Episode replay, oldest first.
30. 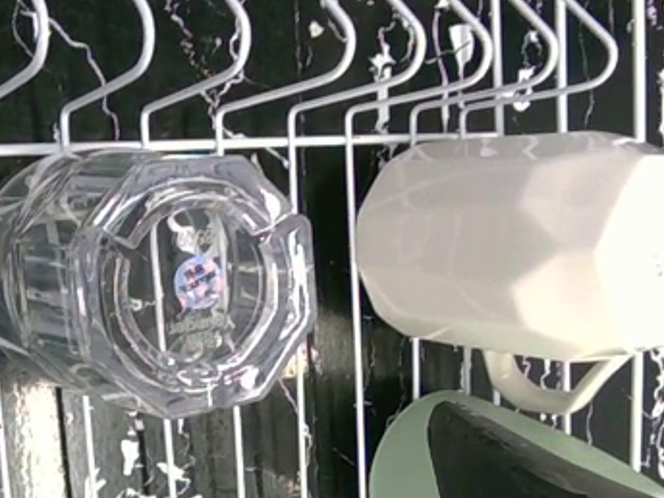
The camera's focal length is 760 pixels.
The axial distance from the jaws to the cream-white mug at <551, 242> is 8.3 cm.
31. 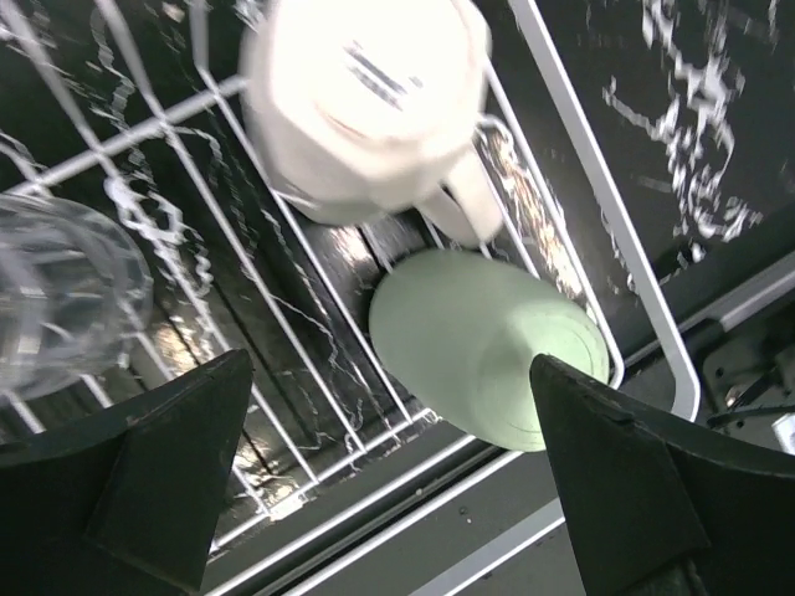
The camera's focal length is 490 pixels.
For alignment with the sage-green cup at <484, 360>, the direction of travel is right.
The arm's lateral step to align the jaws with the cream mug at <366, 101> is 0.7 cm left.
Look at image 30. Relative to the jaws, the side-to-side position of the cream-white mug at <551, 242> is 10.0 cm right.
